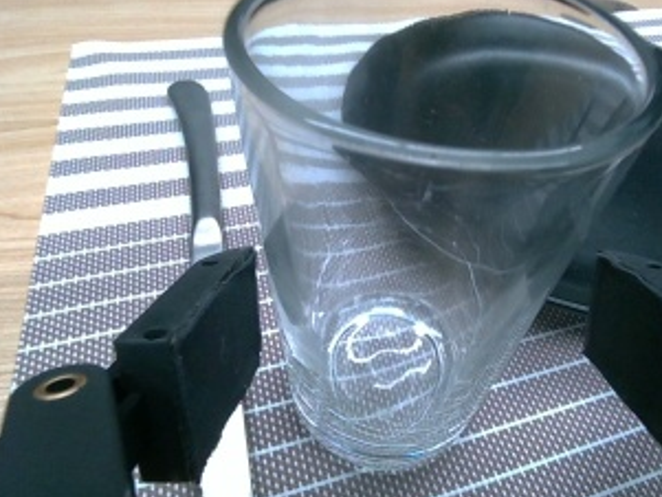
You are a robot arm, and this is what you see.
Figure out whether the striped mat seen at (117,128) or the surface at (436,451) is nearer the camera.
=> The closer one is the surface at (436,451).
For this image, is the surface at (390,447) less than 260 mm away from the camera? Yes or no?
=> Yes.
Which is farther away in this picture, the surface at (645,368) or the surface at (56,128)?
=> The surface at (56,128).
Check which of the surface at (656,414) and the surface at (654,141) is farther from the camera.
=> Probably the surface at (654,141).
